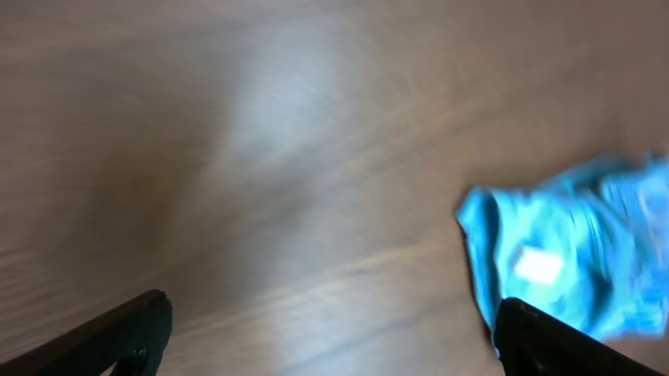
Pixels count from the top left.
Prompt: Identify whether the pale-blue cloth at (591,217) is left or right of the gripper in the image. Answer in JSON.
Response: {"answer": "right"}

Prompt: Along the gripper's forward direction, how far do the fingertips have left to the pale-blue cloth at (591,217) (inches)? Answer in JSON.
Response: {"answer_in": 8.5}

